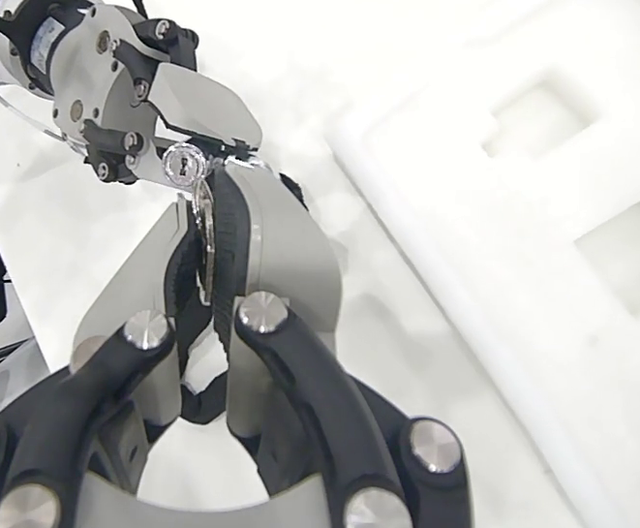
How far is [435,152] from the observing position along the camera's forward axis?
29.5 cm

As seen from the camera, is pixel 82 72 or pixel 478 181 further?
pixel 478 181

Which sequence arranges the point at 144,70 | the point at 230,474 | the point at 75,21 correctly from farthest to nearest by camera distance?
the point at 230,474 > the point at 75,21 > the point at 144,70

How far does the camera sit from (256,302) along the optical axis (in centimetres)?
9.0

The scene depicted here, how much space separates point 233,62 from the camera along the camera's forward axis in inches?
14.55

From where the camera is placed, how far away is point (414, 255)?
0.292 m

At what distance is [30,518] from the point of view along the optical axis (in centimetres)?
5.5

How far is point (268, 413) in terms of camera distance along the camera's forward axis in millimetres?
91

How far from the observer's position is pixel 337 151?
0.306 metres

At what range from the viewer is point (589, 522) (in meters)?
0.268

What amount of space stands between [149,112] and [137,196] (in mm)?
180

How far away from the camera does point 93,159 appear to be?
226mm

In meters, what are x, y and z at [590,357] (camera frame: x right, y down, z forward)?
(0.137, 0.048, 0.275)

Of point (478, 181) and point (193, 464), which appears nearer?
point (478, 181)

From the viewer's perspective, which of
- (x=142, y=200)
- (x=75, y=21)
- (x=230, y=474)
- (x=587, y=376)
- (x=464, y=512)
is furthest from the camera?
(x=142, y=200)

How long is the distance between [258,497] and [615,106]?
337 millimetres

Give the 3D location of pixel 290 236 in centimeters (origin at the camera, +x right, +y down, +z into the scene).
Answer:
(-0.7, -0.5, 10.1)

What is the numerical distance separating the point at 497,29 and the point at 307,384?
0.284m

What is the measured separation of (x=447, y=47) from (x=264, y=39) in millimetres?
152

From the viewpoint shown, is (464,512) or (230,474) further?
(230,474)

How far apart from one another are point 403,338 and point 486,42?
7.63 inches

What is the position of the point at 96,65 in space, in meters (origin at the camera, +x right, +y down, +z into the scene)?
(-0.116, -0.101, 0.212)

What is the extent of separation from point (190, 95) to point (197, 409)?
23.4 cm
